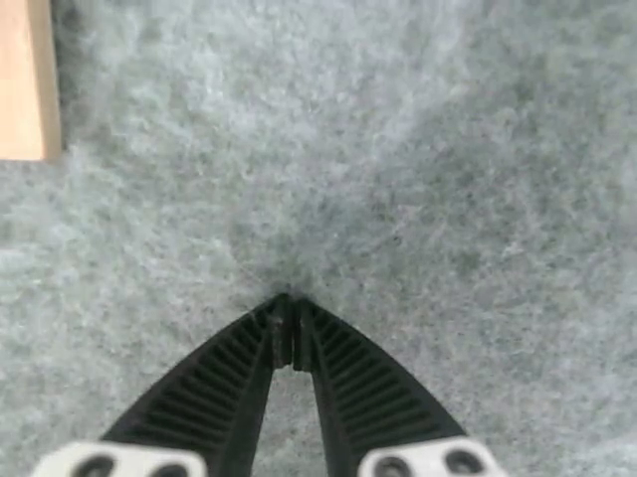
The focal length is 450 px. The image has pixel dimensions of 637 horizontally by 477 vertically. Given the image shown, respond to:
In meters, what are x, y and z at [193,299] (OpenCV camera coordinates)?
(-0.031, 0.017, 0.117)

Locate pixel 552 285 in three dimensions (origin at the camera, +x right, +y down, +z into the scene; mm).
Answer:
(62, 13, 118)

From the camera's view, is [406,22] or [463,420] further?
[463,420]

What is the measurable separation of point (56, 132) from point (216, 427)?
72 millimetres

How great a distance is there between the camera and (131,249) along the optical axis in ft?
0.371

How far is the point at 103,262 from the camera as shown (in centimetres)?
11.4

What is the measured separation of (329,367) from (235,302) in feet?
0.106

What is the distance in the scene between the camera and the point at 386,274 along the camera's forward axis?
11.7 centimetres

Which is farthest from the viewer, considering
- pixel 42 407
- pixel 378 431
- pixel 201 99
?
pixel 42 407

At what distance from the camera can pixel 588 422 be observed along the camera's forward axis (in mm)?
130

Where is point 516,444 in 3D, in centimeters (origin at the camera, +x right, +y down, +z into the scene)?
(5.9, 6.2, 13.3)

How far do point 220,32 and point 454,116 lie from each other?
5.7cm

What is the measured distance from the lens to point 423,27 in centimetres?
10.1

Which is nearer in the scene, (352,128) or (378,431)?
(378,431)

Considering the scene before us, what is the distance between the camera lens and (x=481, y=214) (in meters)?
0.112

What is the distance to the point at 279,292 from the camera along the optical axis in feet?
0.385

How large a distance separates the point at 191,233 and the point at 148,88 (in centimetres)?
3.5

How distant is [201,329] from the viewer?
0.392 feet

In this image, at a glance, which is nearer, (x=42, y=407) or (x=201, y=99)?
(x=201, y=99)

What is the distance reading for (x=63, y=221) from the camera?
0.111 meters

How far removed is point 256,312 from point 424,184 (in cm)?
5.1

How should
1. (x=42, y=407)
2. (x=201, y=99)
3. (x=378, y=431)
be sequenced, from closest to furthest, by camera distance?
(x=378, y=431)
(x=201, y=99)
(x=42, y=407)

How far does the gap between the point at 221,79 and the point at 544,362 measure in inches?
4.41
